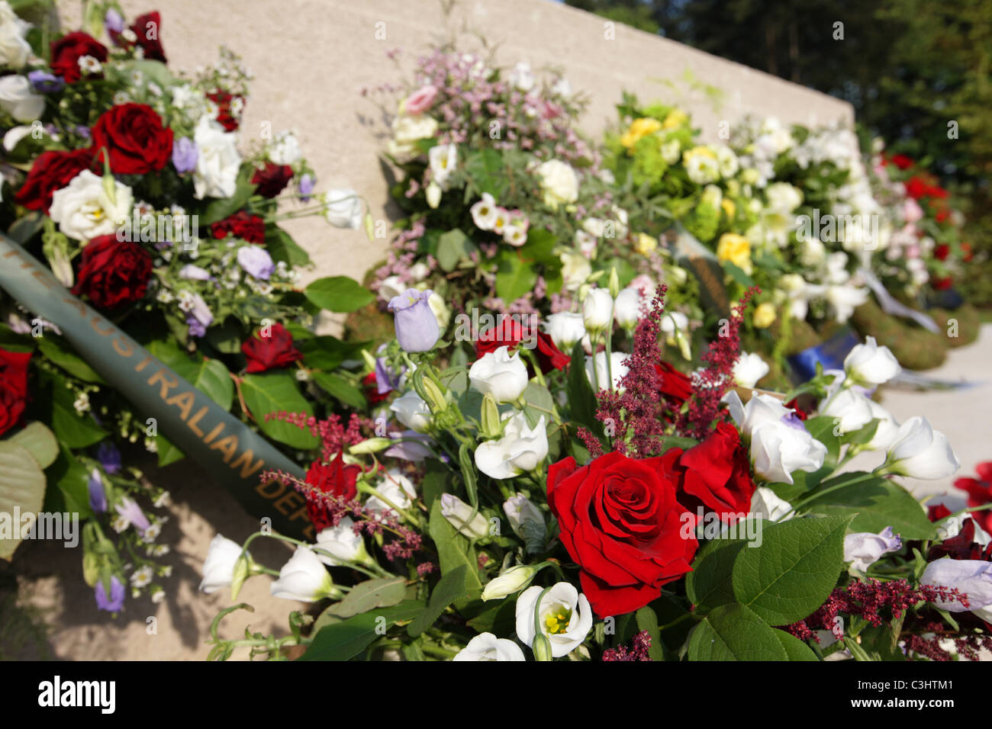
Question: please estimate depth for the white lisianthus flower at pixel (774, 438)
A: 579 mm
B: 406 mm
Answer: B

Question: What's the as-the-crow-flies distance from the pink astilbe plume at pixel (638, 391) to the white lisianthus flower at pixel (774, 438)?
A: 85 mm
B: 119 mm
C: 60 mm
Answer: A

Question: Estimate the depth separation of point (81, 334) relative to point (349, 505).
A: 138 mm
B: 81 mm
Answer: A

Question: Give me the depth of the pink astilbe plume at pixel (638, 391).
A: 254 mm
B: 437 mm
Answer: B

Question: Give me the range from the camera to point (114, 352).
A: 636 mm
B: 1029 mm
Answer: A

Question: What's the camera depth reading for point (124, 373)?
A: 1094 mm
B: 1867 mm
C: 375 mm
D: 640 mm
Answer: D

